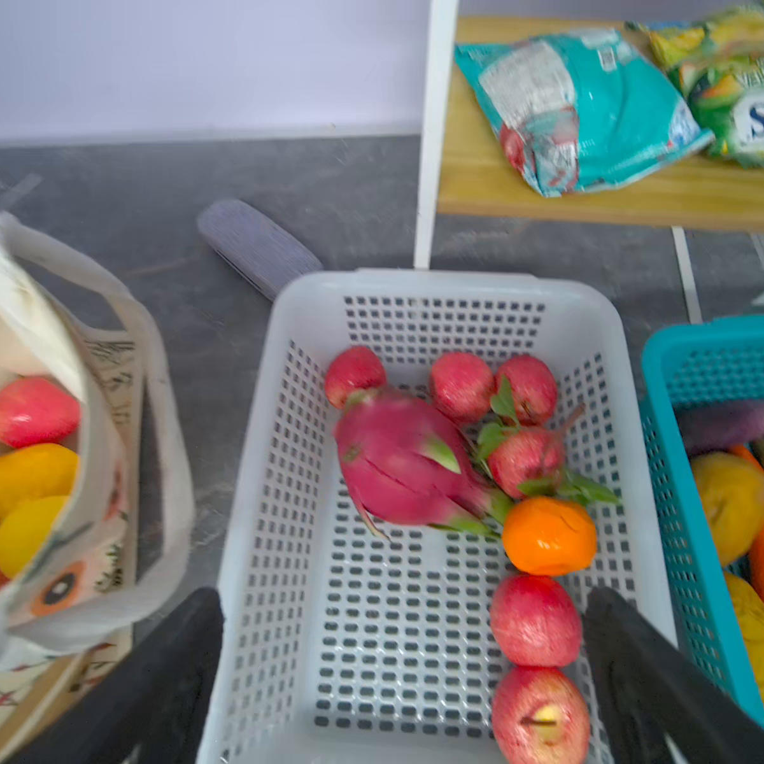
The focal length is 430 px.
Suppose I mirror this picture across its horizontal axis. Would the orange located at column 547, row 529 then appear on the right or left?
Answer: right
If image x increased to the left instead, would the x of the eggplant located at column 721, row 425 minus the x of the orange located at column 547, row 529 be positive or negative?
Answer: negative
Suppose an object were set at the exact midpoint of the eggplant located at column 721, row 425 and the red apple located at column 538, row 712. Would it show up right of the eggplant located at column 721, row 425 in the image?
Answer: no
